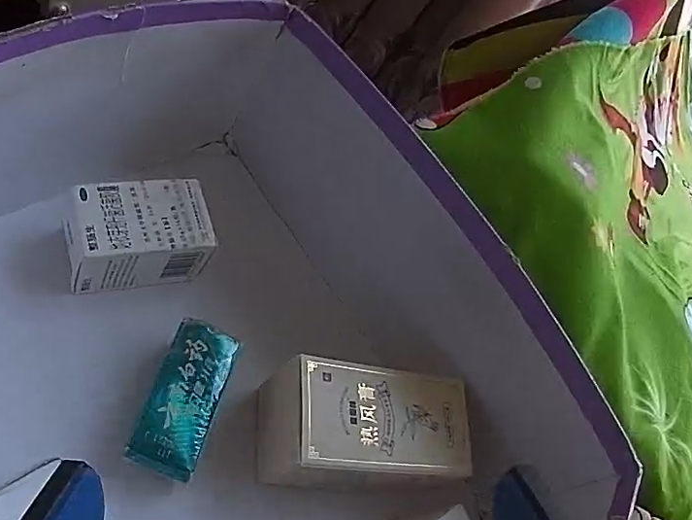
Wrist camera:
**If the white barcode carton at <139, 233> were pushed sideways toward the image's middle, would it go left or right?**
right

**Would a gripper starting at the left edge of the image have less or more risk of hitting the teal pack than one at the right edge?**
more

